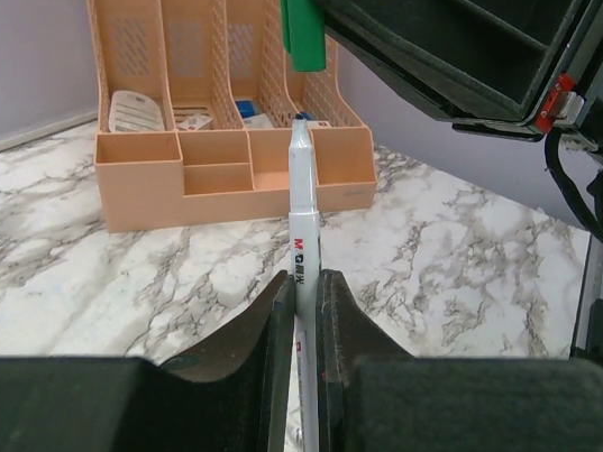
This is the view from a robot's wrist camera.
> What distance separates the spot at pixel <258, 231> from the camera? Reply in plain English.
Somewhere near 0.526 metres.
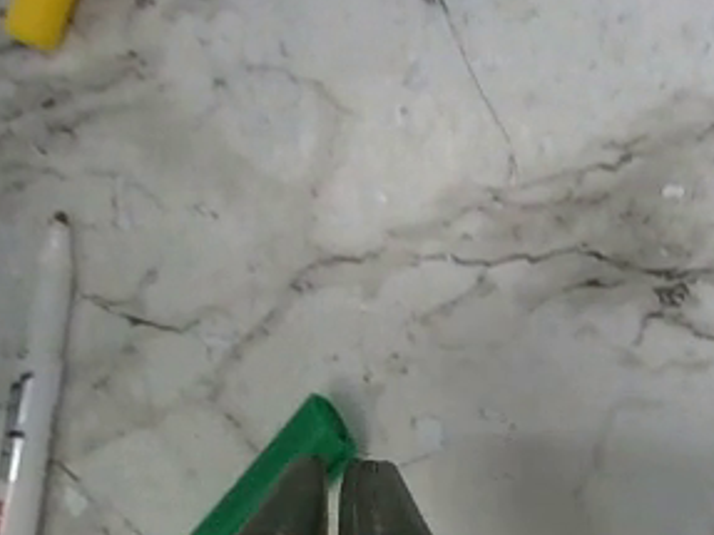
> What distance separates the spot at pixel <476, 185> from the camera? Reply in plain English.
Somewhere near 0.183 metres.
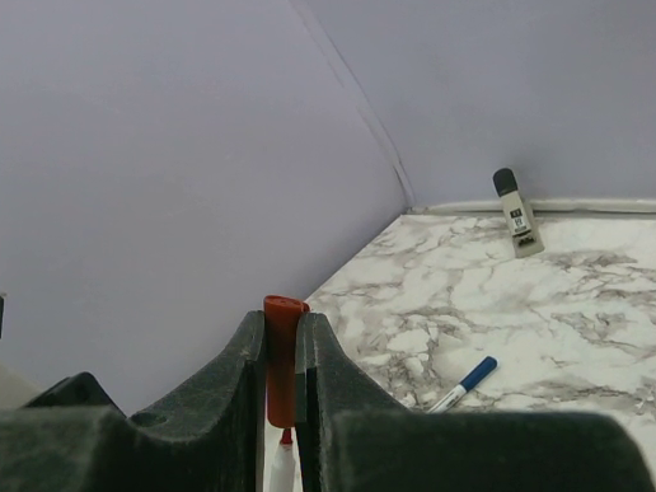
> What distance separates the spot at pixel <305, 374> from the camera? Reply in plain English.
Somewhere near 0.095 metres.
